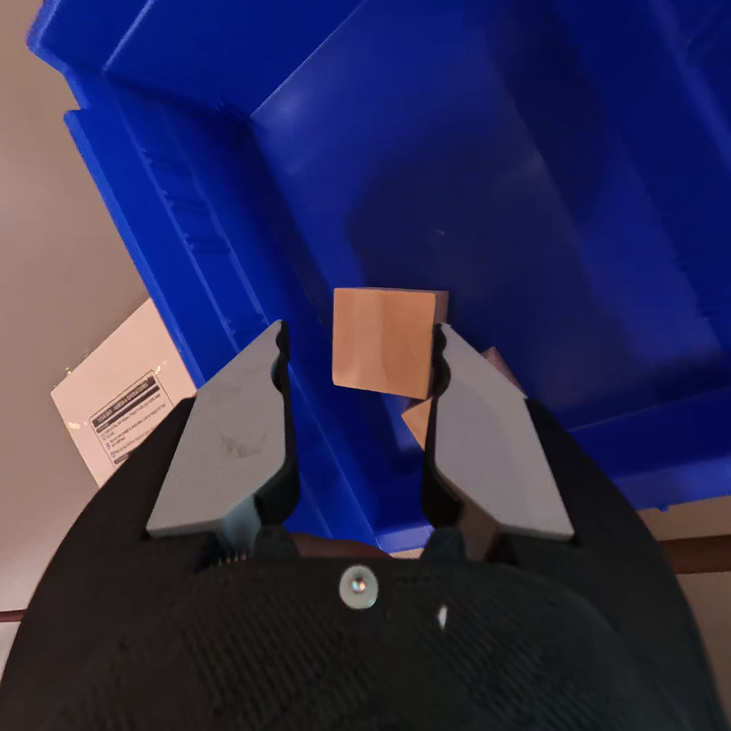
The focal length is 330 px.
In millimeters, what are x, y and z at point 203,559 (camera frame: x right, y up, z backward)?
(-28, -33, -58)

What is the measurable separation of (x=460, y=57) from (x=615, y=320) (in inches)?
6.14

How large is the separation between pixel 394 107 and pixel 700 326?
19.1cm

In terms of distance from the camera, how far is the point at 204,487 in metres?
0.068

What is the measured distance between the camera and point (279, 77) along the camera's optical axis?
19.7 cm

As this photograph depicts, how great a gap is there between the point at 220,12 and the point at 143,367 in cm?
26.4

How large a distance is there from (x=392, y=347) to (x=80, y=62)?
0.638 ft

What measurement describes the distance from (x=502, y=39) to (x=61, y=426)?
1.700 feet

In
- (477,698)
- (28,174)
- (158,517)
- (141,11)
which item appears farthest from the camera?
(28,174)

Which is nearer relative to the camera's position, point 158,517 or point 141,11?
point 158,517

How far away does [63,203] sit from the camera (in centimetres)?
29.5

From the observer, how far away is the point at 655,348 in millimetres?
167

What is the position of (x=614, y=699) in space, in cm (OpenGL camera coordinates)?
(3.0, -4.0, -4.2)

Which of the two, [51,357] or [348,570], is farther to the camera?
[51,357]

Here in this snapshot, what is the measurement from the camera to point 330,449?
193mm

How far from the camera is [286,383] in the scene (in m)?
0.107

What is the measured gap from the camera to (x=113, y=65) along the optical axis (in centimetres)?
15.4

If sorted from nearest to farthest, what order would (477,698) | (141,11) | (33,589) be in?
(477,698), (141,11), (33,589)

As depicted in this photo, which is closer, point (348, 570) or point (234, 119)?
point (348, 570)

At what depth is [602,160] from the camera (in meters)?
0.156

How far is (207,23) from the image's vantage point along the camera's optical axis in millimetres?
154

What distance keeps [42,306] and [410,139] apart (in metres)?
0.397

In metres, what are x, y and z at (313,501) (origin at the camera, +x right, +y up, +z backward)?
(-0.027, -0.069, -0.172)
